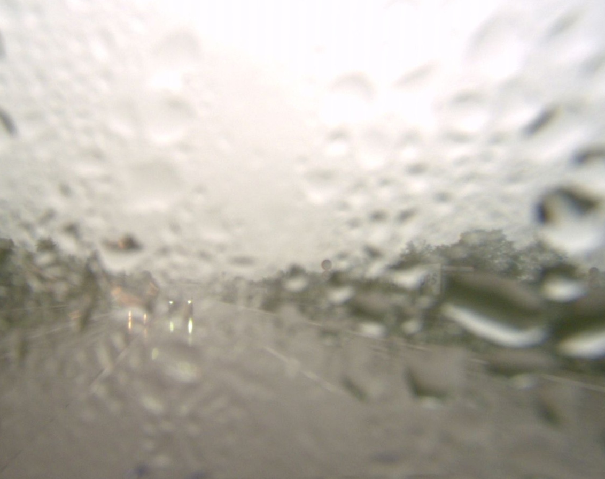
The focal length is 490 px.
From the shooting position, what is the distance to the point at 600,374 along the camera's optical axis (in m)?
9.51

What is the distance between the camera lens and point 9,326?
2172 cm

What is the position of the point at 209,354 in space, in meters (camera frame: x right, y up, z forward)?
(-2.34, -2.80, 11.59)

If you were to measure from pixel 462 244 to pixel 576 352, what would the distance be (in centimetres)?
5686

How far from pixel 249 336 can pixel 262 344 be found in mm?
2374

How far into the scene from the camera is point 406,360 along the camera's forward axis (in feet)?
38.1

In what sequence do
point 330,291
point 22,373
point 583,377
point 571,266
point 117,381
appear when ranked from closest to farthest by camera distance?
point 117,381, point 22,373, point 583,377, point 330,291, point 571,266

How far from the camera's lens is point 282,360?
37.2 feet

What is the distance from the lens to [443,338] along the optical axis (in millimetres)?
14360

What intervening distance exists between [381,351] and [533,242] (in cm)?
4910

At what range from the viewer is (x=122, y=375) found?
8847 millimetres

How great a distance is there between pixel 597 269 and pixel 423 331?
27380 mm

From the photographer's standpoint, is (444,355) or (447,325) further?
(447,325)

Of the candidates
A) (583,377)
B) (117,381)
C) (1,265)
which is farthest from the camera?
(1,265)

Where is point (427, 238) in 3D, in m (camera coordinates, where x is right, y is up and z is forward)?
(16.10, -0.31, 75.90)

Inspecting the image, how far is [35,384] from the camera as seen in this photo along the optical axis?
783 centimetres

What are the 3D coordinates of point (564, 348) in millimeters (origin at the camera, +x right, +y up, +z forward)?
(4815, -2199, 10935)

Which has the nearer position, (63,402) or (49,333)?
(63,402)

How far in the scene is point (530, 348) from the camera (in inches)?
445

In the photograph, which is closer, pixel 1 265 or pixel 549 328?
pixel 549 328

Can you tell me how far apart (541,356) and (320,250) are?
2426cm

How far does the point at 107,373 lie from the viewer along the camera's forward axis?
922 centimetres

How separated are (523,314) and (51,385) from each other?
9.99 metres
